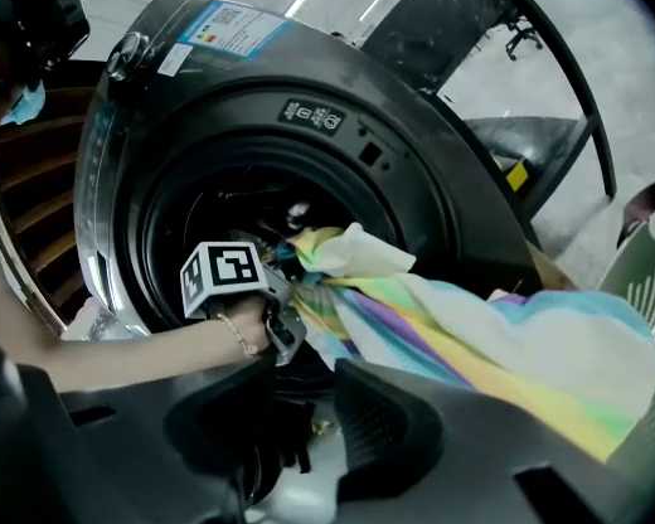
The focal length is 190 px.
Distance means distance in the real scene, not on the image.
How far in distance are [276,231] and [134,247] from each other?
1.529 ft

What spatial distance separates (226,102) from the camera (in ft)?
0.440

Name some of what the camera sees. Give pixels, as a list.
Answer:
- washing machine (277,78)

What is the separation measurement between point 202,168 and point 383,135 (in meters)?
0.188

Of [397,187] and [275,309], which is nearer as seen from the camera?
[397,187]

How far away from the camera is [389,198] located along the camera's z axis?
189mm

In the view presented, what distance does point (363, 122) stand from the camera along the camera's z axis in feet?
0.505

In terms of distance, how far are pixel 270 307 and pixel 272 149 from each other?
174 mm

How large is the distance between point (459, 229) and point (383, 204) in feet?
0.312

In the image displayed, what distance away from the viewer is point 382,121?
15.2 centimetres

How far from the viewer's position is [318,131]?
6.19 inches

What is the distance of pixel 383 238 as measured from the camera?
20.5cm

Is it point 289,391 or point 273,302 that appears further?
point 289,391

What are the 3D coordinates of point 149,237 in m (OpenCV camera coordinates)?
(-0.237, -0.034, 0.190)

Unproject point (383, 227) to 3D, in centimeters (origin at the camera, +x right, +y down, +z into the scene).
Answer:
(6.1, -3.8, 20.4)

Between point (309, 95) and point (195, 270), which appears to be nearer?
point (309, 95)

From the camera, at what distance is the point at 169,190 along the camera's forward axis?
171mm

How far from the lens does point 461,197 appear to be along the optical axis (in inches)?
7.32
